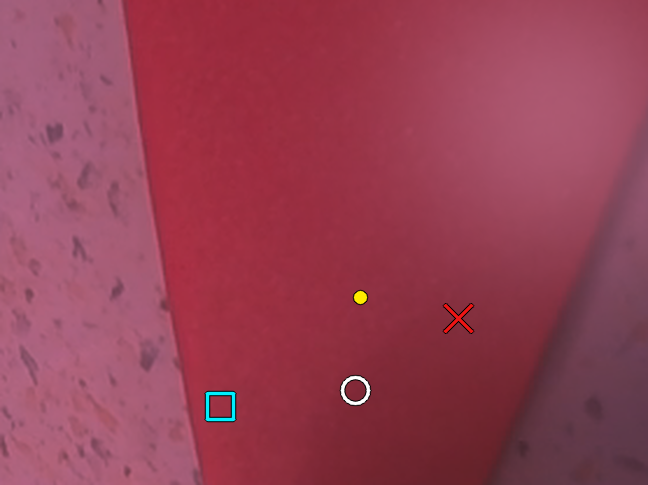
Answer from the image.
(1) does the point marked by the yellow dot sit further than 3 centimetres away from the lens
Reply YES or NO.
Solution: YES
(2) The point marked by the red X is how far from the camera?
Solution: About 6.8 centimetres
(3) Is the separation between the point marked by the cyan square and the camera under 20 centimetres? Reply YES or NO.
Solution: YES
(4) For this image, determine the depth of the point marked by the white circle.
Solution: About 7.4 centimetres
